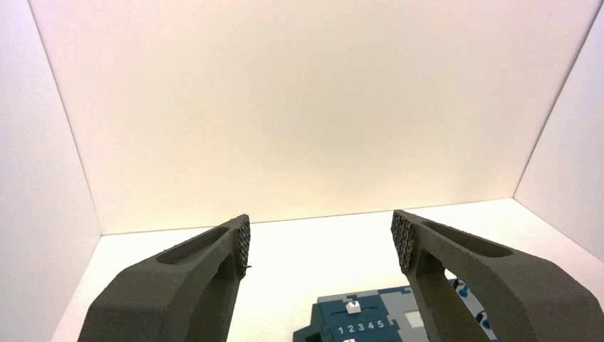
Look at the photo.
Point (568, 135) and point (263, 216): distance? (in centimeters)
81.0 cm.
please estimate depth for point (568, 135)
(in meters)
0.789 m.
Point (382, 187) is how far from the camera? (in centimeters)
82.2 cm.
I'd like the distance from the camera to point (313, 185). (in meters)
0.770 m.
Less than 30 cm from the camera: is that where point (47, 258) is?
No.
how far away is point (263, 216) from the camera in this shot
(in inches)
30.8 in.
